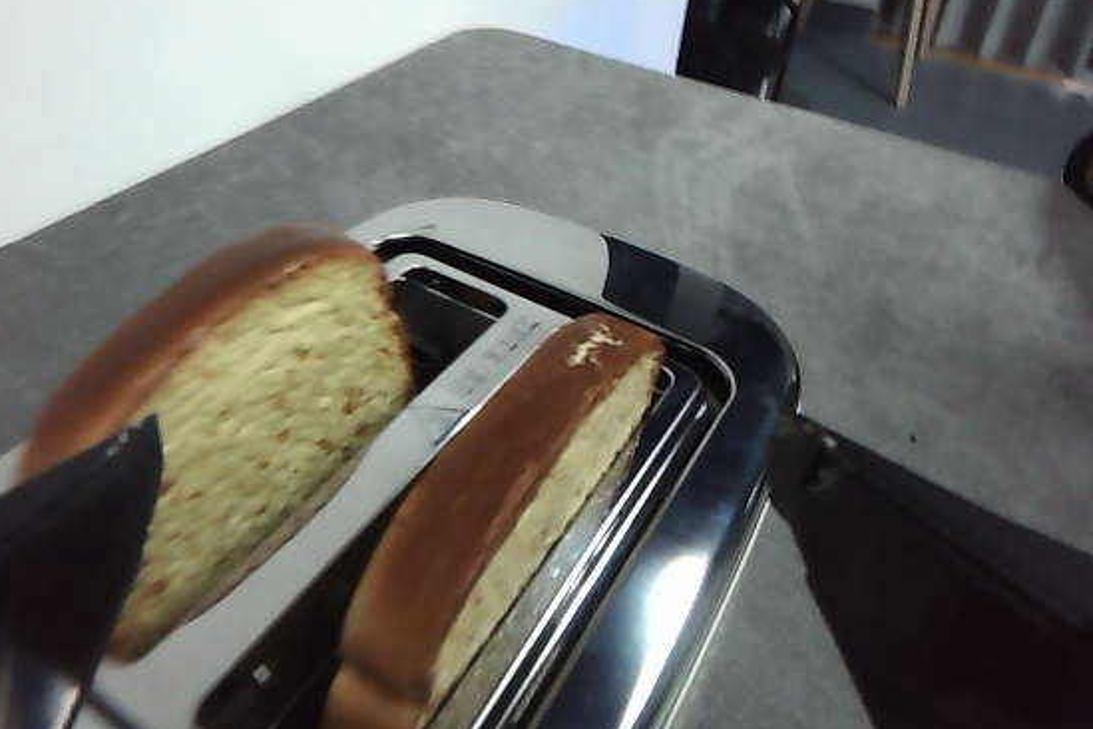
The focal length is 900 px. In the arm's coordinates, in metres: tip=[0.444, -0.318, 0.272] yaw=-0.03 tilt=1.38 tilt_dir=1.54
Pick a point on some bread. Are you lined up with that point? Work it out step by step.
Bread: at (267, 421)
Going straight down, the gripper lands at: (469, 627)
Offset right in the image ≈ -0.049 m
Offset up in the image ≈ 0.070 m
Image right, in the arm's axes = (cos(yaw), sin(yaw)) = (cos(-0.03), sin(-0.03)) = (1.000, -0.030)
Image up, in the arm's axes = (-sin(yaw), cos(yaw)) = (0.030, 1.000)
Move = offset right × image right + offset up × image up = -0.049 × (1.000, -0.030) + 0.070 × (0.030, 1.000) = (-0.047, 0.071) m
New position = tip + move = (0.444, -0.318) + (-0.047, 0.071) = (0.397, -0.247) m
Length of the move = √((-0.047)² + 0.071²) = 0.085 m
Lined up (within 0.02 m)? 0.085 ≥ 0.02, so no
